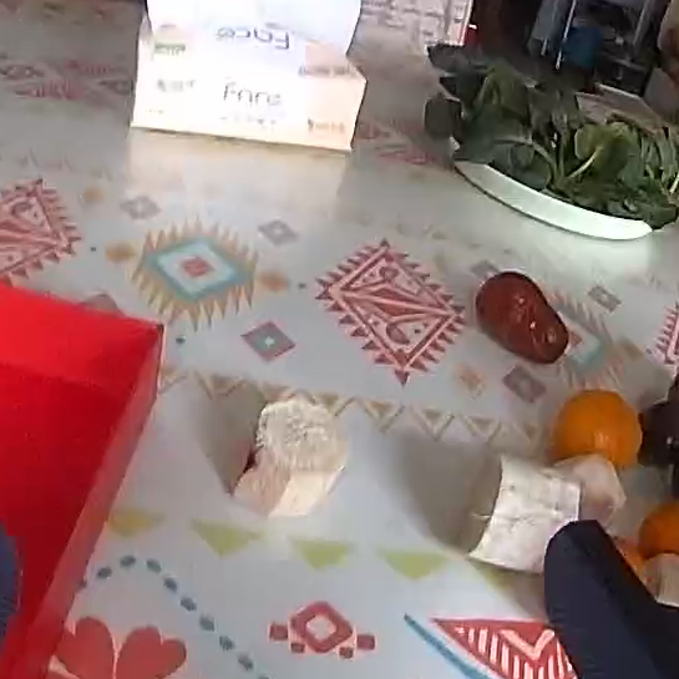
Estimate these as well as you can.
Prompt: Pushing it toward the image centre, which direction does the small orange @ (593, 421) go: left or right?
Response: Left

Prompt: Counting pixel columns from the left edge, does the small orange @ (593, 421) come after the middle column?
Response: Yes

